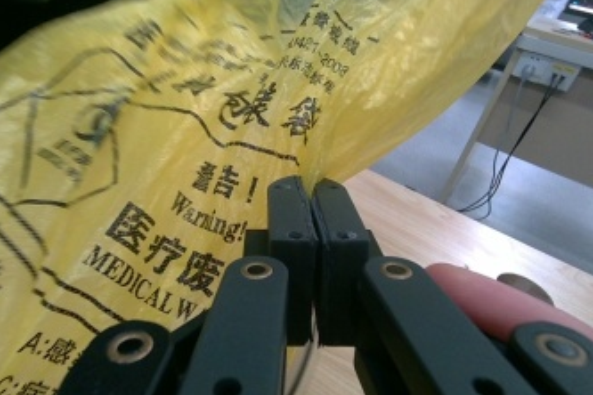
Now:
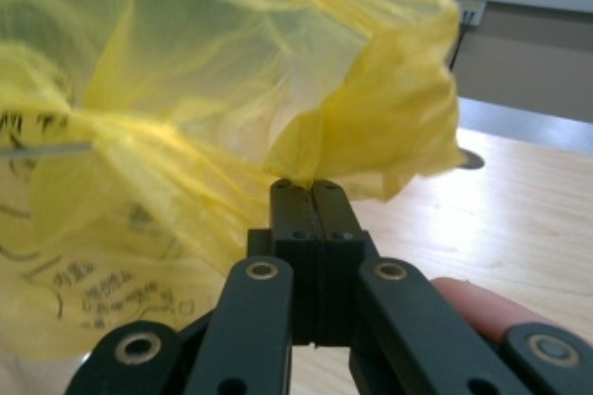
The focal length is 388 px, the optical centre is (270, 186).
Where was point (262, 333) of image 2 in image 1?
on the gripper
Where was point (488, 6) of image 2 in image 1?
[583, 72]
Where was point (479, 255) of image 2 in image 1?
out of view
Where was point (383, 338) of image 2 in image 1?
on the gripper
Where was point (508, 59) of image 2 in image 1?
[592, 134]
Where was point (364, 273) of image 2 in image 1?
on the gripper
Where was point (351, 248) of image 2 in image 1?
on the gripper
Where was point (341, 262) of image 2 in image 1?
on the gripper
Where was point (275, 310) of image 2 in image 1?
on the gripper
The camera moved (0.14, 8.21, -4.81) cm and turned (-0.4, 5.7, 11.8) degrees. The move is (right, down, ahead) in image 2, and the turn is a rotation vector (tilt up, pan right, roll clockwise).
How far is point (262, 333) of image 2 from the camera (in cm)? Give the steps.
In image 1: it moves with the camera, so can't triangulate
Depth by eye ≈ 5.6 cm
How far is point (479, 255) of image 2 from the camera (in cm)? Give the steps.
In image 1: out of view, so can't triangulate
Depth by eye ≈ 29.7 cm
